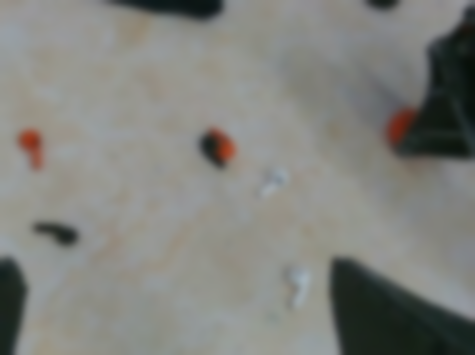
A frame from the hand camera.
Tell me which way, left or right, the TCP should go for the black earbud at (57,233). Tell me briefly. Hmm, left.
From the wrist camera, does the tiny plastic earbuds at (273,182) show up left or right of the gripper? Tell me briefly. The tiny plastic earbuds at (273,182)? right.
